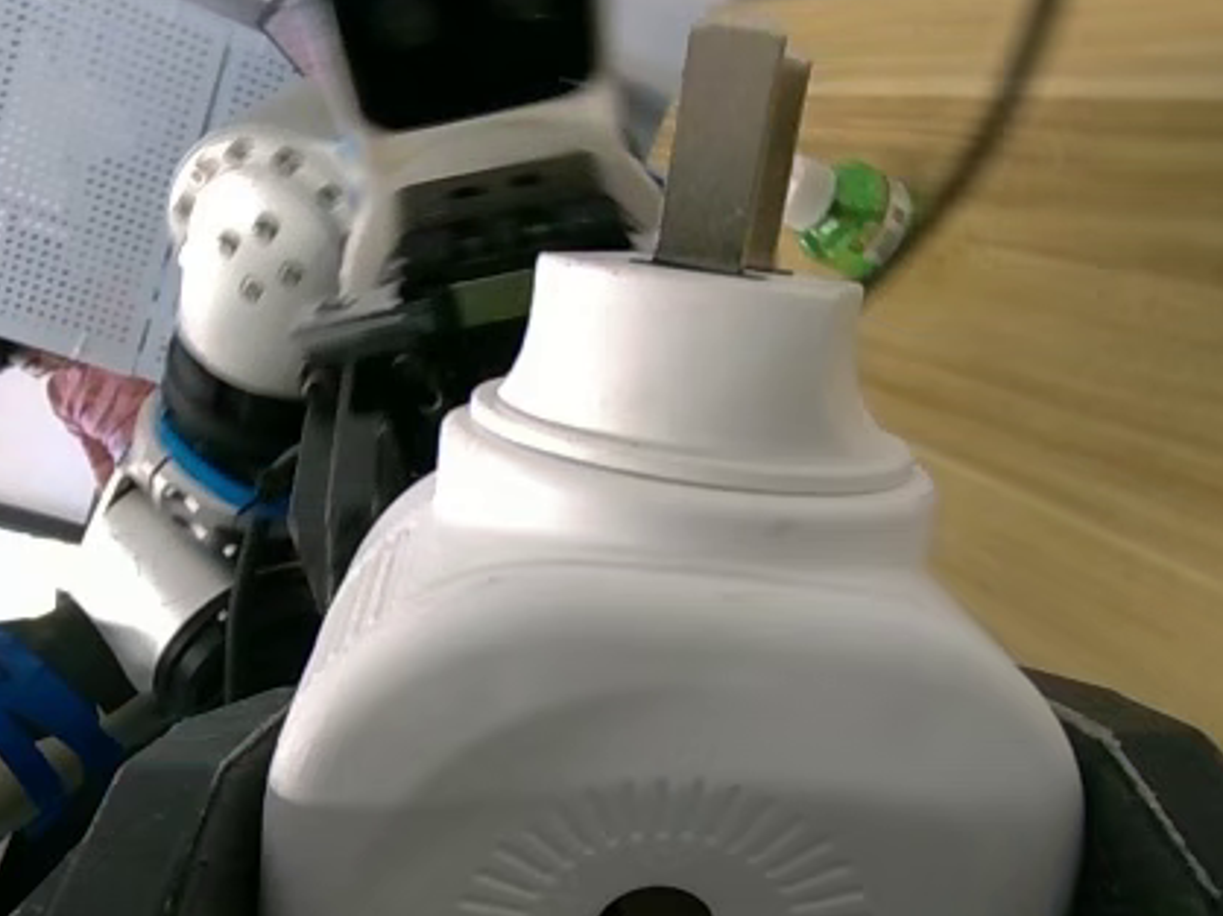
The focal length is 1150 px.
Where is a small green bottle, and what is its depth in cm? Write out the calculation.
Location: (849, 215)
Edges: (820, 259), (867, 165)
Size in pixels = sqrt((867 - 820)^2 + (259 - 165)^2) = 105 px
Physical size: about 4.3 cm
Distance from the camera = focal length * physical size / size in pixels = 1150 * 4.3 / 105 = 47.1 cm
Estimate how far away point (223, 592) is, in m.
0.328
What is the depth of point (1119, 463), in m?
0.357
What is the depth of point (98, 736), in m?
0.344
